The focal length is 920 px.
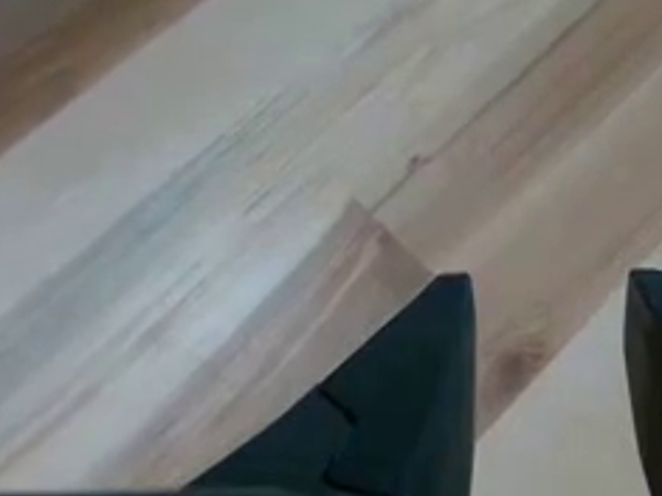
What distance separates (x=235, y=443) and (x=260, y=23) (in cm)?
14.3

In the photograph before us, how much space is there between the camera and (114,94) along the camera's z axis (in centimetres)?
32.1

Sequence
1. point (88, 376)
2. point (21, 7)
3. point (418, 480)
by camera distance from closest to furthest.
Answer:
1. point (418, 480)
2. point (88, 376)
3. point (21, 7)

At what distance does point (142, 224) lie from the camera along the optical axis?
309 millimetres

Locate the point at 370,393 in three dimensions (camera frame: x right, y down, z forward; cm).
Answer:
(0.3, 1.2, 7.6)

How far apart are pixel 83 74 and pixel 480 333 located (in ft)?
0.528

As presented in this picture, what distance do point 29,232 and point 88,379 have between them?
0.052 metres

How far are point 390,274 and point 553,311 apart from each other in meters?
0.055

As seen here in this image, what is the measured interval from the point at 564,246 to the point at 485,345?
0.043 m

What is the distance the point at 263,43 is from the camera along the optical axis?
1.064 ft

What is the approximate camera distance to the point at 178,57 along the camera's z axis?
0.324 metres

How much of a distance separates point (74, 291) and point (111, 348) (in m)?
0.022

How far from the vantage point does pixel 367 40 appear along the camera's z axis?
1.062 feet

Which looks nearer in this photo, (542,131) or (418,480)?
(418,480)

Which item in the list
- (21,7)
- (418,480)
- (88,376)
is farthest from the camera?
(21,7)

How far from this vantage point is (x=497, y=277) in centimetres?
30.0

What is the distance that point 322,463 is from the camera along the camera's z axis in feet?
0.214

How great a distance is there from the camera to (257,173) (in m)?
0.312

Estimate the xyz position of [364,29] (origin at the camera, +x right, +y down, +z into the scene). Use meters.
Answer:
(0.013, -0.079, 0.325)

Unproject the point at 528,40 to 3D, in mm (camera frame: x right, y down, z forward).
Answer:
(72, -75, 322)

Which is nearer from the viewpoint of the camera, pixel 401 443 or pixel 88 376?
pixel 401 443

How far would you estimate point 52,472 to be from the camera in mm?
290

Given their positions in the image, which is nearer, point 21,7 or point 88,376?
point 88,376
